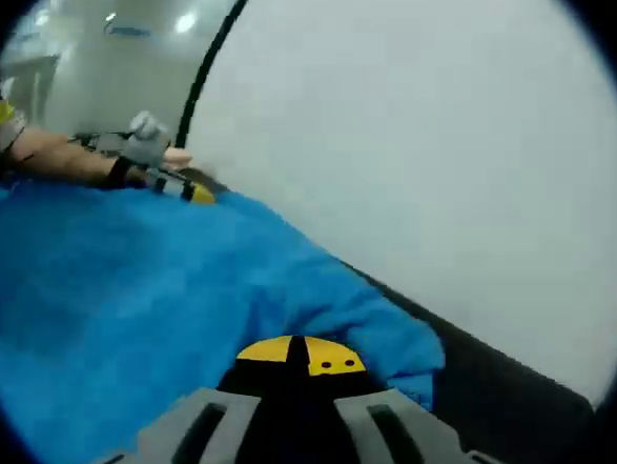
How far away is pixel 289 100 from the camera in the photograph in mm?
376

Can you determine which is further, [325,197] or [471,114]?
[325,197]

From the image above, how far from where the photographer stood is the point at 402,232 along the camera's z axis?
0.889 feet

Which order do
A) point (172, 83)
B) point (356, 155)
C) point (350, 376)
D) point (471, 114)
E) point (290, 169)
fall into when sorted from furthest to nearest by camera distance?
point (172, 83) → point (290, 169) → point (356, 155) → point (471, 114) → point (350, 376)

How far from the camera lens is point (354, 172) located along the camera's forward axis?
306mm

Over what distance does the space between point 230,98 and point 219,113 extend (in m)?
0.081

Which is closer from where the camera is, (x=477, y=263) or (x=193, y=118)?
(x=477, y=263)

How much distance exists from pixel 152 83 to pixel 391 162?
96.2cm

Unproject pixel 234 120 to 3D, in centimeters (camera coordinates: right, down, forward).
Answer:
(-20.1, -30.9, 53.6)

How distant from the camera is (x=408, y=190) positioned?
25.7 centimetres

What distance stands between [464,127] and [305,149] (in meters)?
0.254

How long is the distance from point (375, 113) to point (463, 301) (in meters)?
0.272

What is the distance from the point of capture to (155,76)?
1.884 feet

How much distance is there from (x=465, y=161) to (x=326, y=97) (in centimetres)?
23.4

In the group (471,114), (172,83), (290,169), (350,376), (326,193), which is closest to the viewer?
(350,376)

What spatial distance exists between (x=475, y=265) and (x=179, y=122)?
1093 millimetres

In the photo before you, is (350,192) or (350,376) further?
(350,192)

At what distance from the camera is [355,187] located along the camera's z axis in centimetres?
30.8

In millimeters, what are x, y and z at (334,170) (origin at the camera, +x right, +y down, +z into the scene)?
(40, -93, 328)

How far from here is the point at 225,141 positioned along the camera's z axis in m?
0.580

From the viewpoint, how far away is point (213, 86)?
647mm

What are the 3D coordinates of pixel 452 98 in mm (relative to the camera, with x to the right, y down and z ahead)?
(178, -163, 193)

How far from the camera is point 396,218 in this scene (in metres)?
0.274
